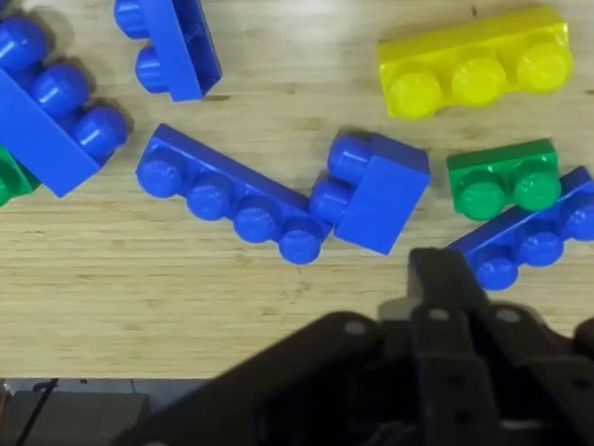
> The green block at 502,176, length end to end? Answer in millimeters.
About 61 mm.
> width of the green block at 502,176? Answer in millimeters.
About 35 mm.
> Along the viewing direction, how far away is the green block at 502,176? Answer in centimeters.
About 36.0 cm.
